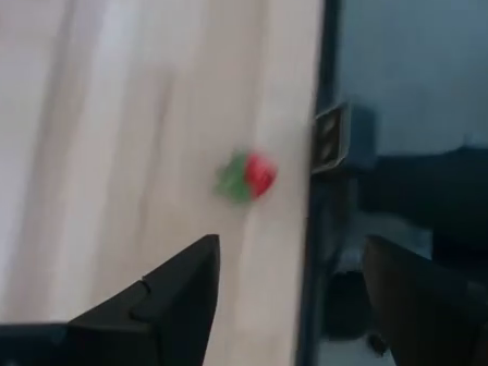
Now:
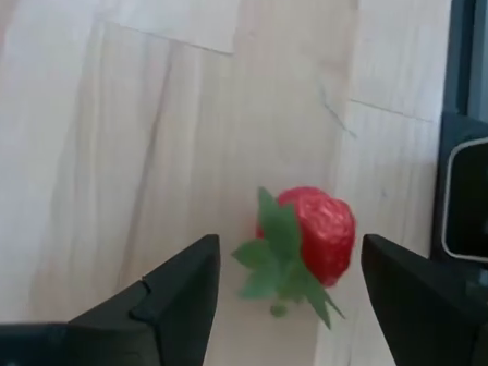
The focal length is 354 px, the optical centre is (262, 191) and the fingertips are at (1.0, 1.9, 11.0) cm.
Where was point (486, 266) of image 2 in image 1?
[322, 173]
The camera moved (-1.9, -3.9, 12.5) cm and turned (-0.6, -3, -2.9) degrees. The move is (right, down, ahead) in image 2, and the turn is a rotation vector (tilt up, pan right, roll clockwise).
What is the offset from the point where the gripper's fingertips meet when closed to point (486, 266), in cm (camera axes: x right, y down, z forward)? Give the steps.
Match in image 1: (322, 173)
Lens distortion: small
With the camera's turn undone = (322, 173) rotated by (0.6, 3, 2.9) degrees = (342, 173)
Disparity in x = 342 - 486 = -144 px
Pixels from centre = 342 - 262 = 80 px
Depth = (focal length * move right - pixels from centre * move ahead) / disparity = (354 * (-1.9) - 80 * 12.5) / (-144) = (-672.6 - 1000) / (-144) = -1672.6 / (-144) = 11.6 cm
Right of the camera = (x - centre x) * depth / focal length = (486 - 262) * 11.6 / 354 = 7.3 cm
Down from the camera = (y - centre y) * depth / focal length = (266 - 191) * 11.6 / 354 = 2.5 cm
Offset = (right, down, depth) - fingertips = (7.3, 2.5, 11.6) - (1.0, 1.9, 11.0) = (6.3, 0.6, 0.6) cm
Between the fingers? no
